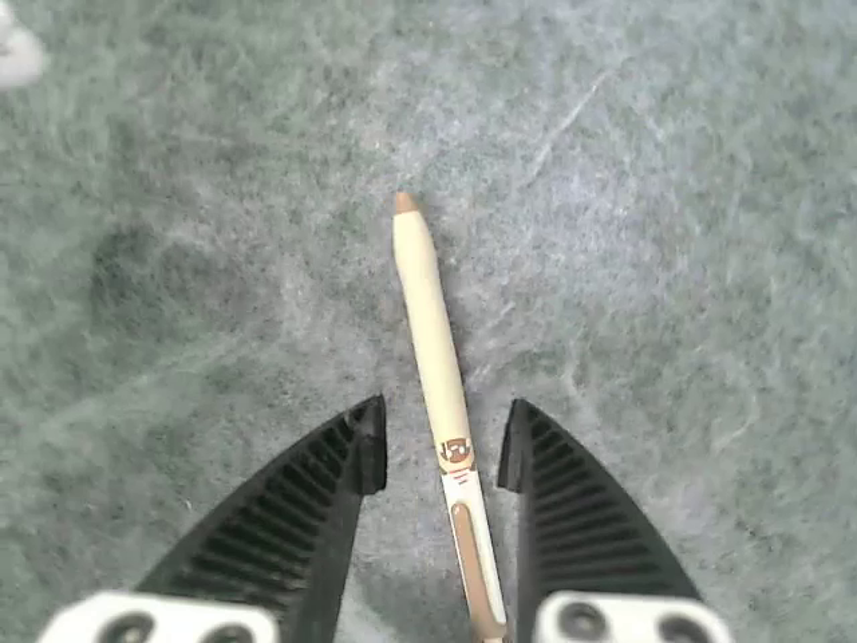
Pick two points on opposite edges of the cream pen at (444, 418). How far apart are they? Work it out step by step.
Actual size ≈ 1.1 cm
Edges: (429, 421), (467, 414)
Size in pixels = √((467 − 429)² + (421 − 414)²) = 39 px
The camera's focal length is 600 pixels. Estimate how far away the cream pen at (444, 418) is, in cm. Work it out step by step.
Distance from the camera = focal length × actual size / size in pixels = 600 × 1.1 / 39 = 16.9 cm
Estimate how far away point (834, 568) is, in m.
0.186
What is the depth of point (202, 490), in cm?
17.8
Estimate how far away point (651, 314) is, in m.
0.173
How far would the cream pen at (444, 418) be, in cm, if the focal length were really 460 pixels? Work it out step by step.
Distance from the camera = focal length × actual size / size in pixels = 460 × 1.1 / 39 = 13.0 cm
